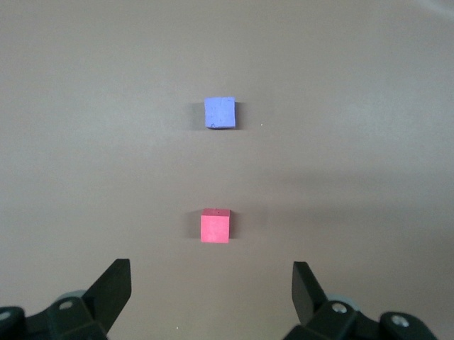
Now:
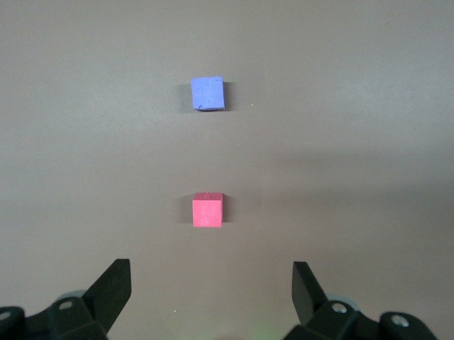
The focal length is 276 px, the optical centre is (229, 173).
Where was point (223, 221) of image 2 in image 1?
[230, 237]
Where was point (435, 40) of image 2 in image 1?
[436, 69]
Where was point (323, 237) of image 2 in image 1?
[328, 256]
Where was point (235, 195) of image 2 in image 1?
[242, 212]
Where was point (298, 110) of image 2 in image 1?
[305, 131]
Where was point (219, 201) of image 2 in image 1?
[227, 217]
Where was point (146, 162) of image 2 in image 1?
[156, 177]
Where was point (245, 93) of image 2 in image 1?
[255, 113]
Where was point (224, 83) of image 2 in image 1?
[236, 103]
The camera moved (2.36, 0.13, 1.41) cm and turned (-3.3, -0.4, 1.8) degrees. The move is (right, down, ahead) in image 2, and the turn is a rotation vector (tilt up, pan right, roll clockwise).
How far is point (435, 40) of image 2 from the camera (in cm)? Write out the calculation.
Match in image 1: (436, 69)
Lens distortion: small
With the camera's turn undone = (436, 69) rotated by (3.3, 0.4, -1.8) degrees = (440, 43)
Shift in x = 440 - 435 = 5 px, too small to triangulate
Depth: about 56.4 cm
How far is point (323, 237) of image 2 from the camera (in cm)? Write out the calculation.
Match in image 1: (328, 256)
Lens distortion: small
With the camera's turn undone = (328, 256) rotated by (3.3, 0.4, -1.8) degrees = (331, 236)
Shift in x = 331 - 323 = 8 px, too small to triangulate
Depth: about 64.2 cm
